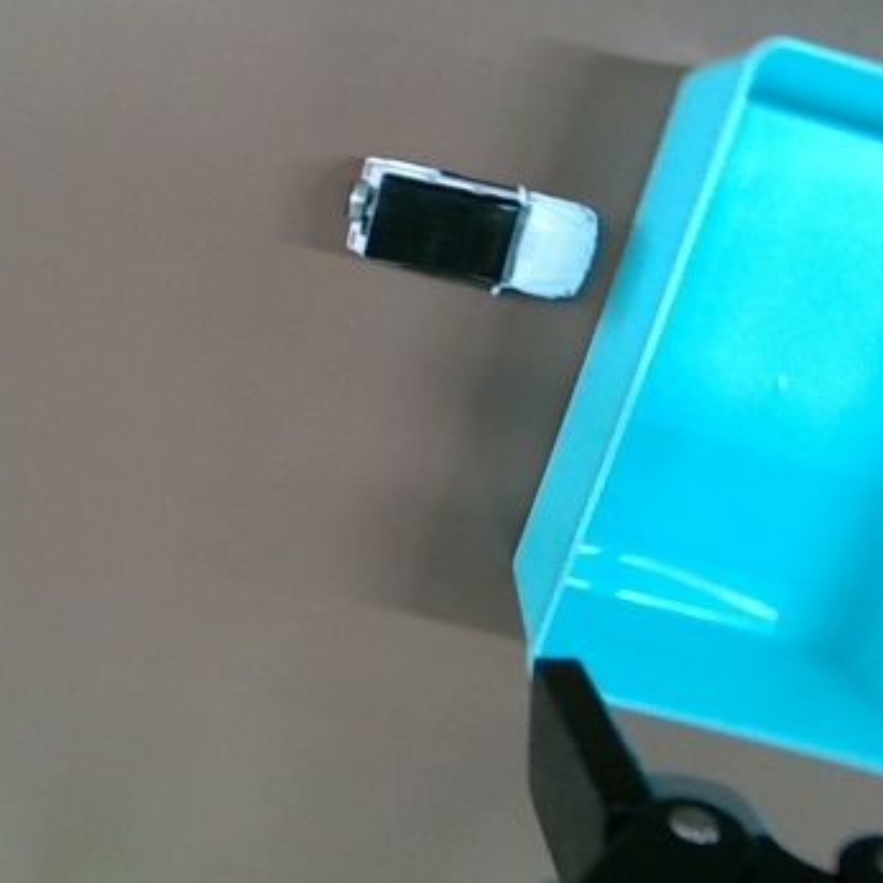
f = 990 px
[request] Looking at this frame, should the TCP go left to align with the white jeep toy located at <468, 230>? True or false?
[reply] False
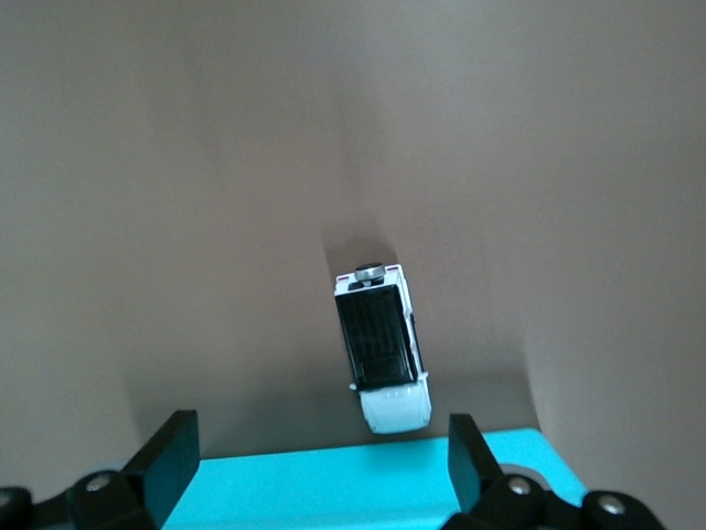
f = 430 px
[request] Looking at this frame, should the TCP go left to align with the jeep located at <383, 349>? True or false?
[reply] False
